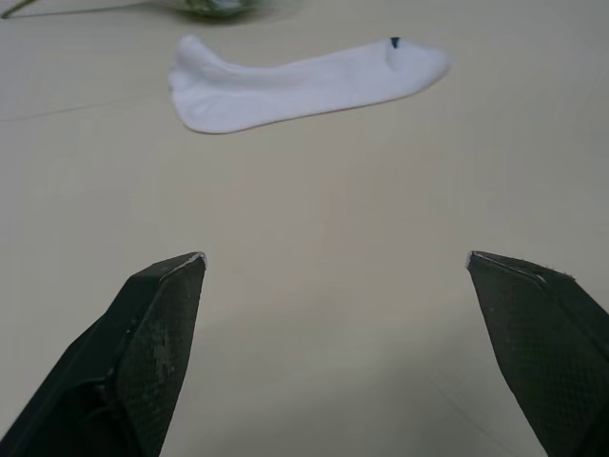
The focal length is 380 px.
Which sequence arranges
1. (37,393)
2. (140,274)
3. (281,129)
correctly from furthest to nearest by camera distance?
(281,129) > (140,274) > (37,393)

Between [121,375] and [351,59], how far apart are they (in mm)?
312

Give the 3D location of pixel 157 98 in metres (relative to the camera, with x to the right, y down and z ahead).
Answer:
(-0.115, -0.101, 0.292)

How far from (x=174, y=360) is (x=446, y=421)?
6.3 centimetres

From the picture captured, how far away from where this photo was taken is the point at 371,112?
257 mm

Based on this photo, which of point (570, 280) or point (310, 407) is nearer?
point (570, 280)

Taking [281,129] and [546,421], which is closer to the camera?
[546,421]

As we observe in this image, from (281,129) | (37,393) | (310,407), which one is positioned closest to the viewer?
(37,393)

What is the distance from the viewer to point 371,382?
4.19 inches

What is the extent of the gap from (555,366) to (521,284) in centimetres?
1.6

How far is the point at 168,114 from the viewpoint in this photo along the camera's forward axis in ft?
0.90

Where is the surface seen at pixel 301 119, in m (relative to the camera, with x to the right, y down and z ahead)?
(-0.002, -0.074, 0.257)

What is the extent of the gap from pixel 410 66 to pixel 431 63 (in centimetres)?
1.8

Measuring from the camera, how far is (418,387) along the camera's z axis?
9.9 centimetres

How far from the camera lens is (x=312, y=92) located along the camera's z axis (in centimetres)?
27.7

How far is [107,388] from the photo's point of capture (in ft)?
0.18

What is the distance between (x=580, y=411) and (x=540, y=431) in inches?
0.56

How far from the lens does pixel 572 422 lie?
6.4 cm

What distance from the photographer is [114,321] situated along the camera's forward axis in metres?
0.06

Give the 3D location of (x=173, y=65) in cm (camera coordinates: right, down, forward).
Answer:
(-11.2, -13.9, 32.0)

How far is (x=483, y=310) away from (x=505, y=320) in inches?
0.41

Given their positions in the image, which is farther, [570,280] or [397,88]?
[397,88]

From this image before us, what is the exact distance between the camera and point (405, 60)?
303 millimetres
